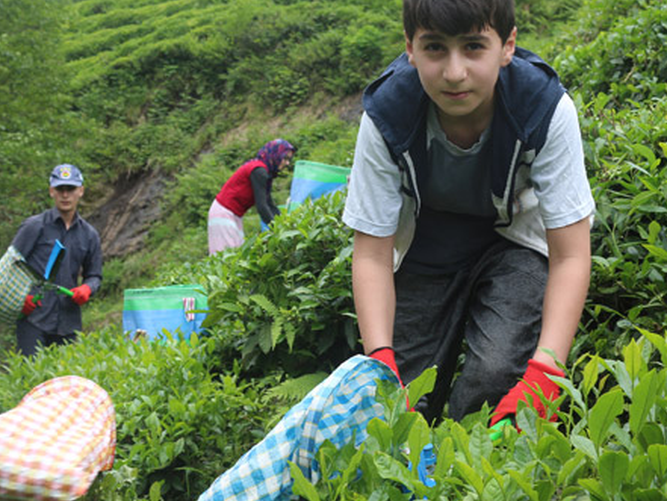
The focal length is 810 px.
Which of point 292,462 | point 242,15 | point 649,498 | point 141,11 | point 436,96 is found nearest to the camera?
point 649,498

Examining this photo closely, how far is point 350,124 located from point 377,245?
42.1ft

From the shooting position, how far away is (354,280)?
110 inches

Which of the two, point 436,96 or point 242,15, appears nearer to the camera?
point 436,96

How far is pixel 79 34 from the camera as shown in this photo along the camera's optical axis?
27.3 m

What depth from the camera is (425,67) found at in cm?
253

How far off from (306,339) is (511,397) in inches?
56.3

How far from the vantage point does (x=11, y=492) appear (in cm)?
300

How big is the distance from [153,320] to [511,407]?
3794mm

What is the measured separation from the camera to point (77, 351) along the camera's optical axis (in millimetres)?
5534

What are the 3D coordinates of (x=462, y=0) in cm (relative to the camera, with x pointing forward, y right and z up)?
(241, 38, 73)

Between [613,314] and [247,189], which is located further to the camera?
[247,189]

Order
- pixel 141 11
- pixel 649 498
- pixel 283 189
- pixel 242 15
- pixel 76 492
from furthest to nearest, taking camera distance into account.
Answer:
pixel 141 11 > pixel 242 15 > pixel 283 189 > pixel 76 492 > pixel 649 498

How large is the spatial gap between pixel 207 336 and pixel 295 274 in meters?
0.85

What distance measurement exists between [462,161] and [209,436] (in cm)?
164

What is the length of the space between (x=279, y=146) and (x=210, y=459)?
4.80 meters

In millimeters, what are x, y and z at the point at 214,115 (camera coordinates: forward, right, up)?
(19075, -2771, 3122)

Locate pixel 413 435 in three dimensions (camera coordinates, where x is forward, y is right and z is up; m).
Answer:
(1.73, 0.17, -0.39)

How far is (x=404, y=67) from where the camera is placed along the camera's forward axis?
276 centimetres

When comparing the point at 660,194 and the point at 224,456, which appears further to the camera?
the point at 224,456

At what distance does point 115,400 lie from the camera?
3981 mm

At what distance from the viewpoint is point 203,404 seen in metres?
3.51

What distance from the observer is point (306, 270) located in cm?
371
